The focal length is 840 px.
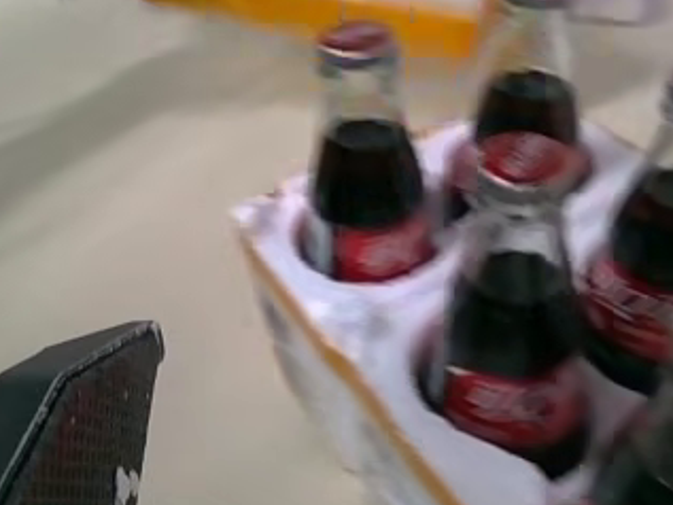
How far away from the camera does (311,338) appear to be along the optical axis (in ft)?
0.990

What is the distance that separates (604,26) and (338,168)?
0.433 meters

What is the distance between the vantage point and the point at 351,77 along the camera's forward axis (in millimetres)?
299

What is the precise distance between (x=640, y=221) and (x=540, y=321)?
5.5 cm

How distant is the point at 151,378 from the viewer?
0.323 ft

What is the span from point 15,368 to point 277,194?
0.280m

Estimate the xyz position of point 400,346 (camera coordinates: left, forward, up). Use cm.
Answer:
(-2.2, 28.5, -3.2)

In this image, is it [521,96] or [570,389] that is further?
[521,96]

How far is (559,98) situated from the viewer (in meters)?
0.333

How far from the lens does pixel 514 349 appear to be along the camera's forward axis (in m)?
0.243

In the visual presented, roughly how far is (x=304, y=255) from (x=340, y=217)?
1.05 inches

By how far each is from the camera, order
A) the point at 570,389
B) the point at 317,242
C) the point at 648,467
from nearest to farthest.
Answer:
the point at 648,467 < the point at 570,389 < the point at 317,242

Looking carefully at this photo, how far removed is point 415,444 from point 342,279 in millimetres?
82

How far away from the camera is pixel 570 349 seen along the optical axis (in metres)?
0.249

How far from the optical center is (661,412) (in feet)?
0.639

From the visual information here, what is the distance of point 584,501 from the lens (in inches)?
8.95

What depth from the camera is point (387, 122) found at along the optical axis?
31.0cm

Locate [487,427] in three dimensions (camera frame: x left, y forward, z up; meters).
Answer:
(-0.046, 0.253, -0.054)

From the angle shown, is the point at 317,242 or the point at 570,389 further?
the point at 317,242

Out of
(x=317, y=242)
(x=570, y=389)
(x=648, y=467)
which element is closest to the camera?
(x=648, y=467)

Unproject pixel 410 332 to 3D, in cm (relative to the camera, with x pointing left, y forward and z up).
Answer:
(-2.6, 29.0, -2.8)
